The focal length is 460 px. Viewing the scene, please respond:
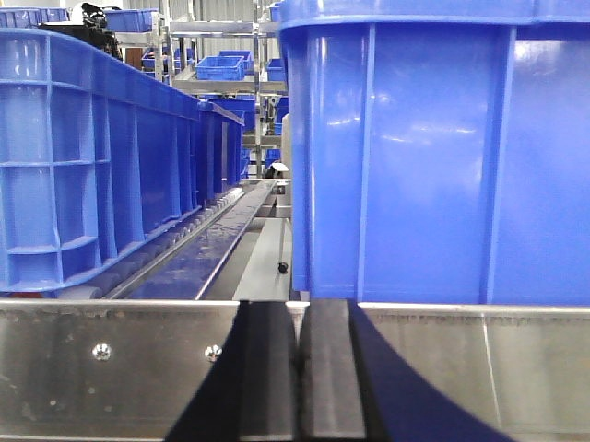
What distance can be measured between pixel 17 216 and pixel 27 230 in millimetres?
11

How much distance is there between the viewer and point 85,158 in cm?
31.9

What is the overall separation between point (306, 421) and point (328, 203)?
17.8cm

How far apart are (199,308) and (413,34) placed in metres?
0.175

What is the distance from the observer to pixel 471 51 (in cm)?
22.2

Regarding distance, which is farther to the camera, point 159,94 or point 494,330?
point 159,94

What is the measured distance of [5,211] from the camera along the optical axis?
282 mm

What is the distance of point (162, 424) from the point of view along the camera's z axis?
9.27 inches

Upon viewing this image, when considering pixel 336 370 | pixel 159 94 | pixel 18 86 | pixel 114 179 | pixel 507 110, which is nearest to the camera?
pixel 336 370

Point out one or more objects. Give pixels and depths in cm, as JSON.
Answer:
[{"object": "rail", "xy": [121, 369], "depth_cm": 23.4}]

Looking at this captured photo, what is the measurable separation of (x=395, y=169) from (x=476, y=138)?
0.141 feet

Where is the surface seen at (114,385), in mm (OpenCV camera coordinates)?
(-92, 93, 234)

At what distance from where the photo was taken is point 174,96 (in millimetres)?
526

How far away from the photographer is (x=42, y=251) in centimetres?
28.8

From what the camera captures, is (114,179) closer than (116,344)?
No

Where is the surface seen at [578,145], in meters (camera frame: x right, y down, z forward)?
(0.142, -0.030, 0.224)

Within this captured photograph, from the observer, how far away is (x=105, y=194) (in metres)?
0.347

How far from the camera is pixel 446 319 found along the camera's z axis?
225mm
